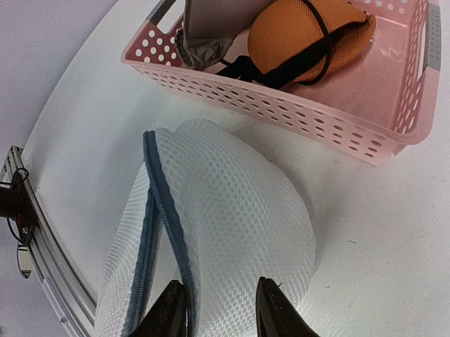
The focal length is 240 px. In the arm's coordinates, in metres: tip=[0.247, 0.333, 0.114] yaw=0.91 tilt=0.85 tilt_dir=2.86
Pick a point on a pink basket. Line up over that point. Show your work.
Pink basket: at (370, 109)
Where the gripper would land: (240, 281)
Gap right in the picture ≈ 0.108 m
Gap up in the picture ≈ 0.133 m
Picture right, in the arm's axes = (cos(yaw), sin(yaw)) = (cos(0.91), sin(0.91)) = (0.614, 0.790)
Picture up, in the arm's axes = (-sin(yaw), cos(yaw)) = (-0.790, 0.614)
Move = gap right × picture right + gap up × picture up = 0.108 × (0.614, 0.790) + 0.133 × (-0.790, 0.614) = (-0.039, 0.167) m
Target = tip + move = (0.247, 0.333) + (-0.039, 0.167) = (0.208, 0.500) m
Distance to move = √((-0.039)² + 0.167²) = 0.171 m
Lined up already (within 0.02 m)? 0.171 ≥ 0.02, so no
